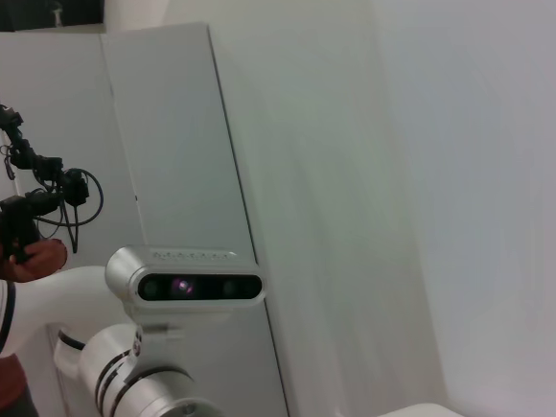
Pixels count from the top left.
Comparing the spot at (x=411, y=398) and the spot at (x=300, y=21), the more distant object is the spot at (x=300, y=21).
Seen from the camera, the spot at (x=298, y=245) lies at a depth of 1.57 m.
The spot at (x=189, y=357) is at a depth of 1.88 m.
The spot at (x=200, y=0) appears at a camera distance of 2.04 m.
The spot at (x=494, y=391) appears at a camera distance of 0.72 m.
